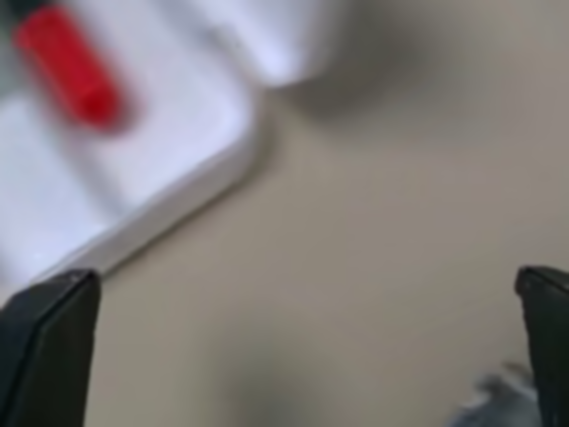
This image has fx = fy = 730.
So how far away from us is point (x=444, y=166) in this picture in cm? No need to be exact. 19 cm.
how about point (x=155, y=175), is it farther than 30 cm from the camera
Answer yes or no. no
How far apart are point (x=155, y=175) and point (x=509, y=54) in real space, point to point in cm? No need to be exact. Roughly 10 cm in a straight line.
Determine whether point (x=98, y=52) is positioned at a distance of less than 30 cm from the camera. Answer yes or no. yes
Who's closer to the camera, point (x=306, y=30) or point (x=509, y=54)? Point (x=306, y=30) is in front.
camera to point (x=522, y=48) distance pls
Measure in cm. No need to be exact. That's 20 cm.
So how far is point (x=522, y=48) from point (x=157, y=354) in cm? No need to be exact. My estimate is 12 cm.
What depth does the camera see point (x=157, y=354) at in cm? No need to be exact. Point (x=157, y=354) sits about 17 cm away.
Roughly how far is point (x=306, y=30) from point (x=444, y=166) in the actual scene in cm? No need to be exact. I'd say 5 cm.
